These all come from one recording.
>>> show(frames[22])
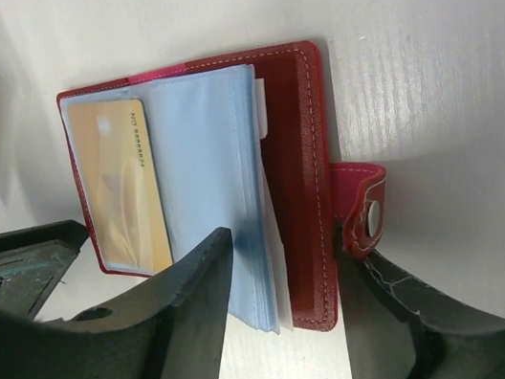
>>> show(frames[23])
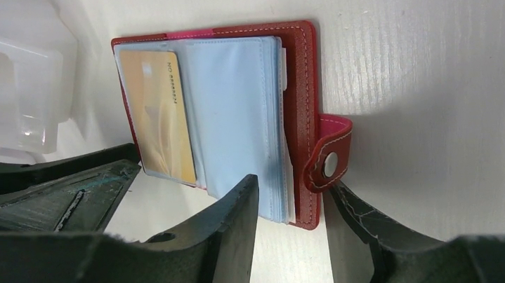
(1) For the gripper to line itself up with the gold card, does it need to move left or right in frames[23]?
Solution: left
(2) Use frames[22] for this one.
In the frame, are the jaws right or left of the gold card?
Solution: right
